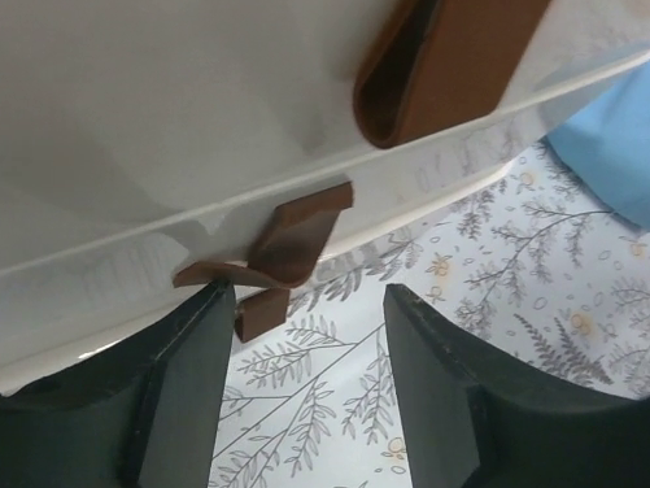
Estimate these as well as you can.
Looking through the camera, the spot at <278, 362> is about 24 cm away.
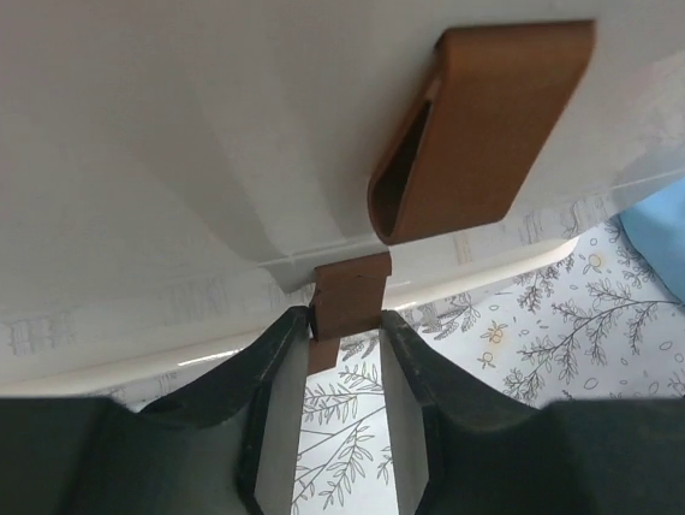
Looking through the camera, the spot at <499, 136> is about 6 cm away.
